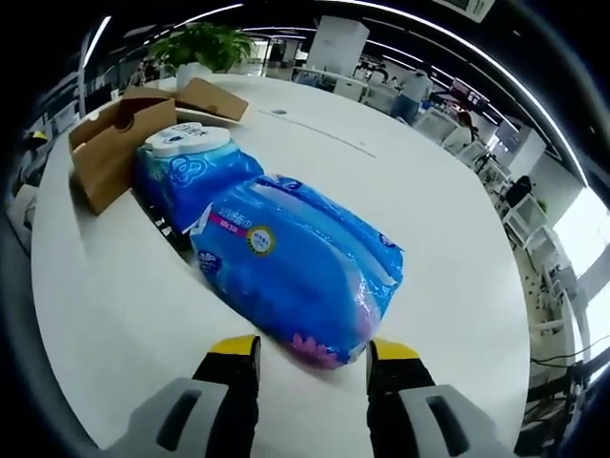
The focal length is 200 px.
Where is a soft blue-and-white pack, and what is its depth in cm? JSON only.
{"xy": [303, 269], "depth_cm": 10.9}
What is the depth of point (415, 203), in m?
0.284
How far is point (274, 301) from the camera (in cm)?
11.3
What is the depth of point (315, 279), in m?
0.106
